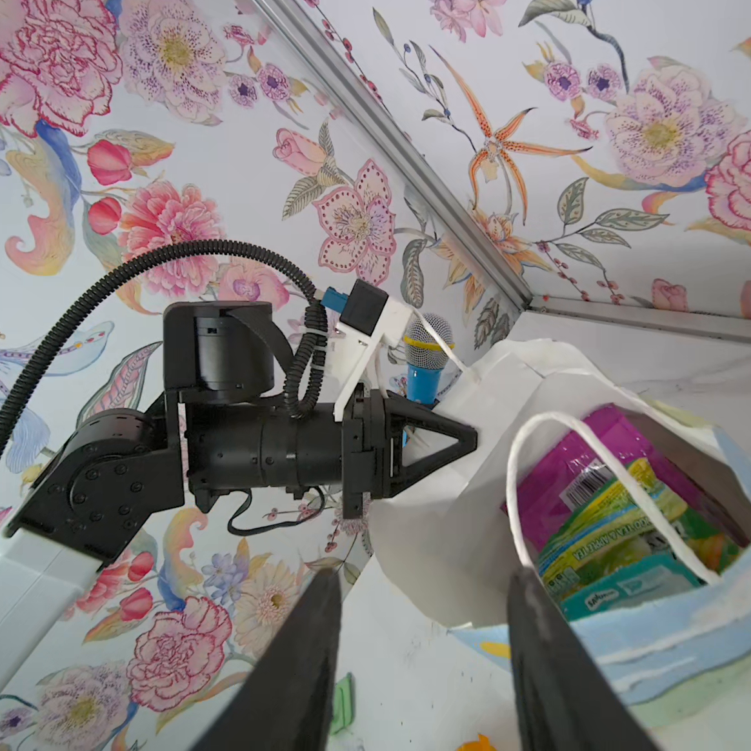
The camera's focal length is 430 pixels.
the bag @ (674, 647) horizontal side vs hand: right
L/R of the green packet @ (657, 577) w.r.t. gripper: right
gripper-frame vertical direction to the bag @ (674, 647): down
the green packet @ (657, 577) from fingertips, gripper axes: right: 0.141 m, down: 0.139 m and forward: 0.104 m
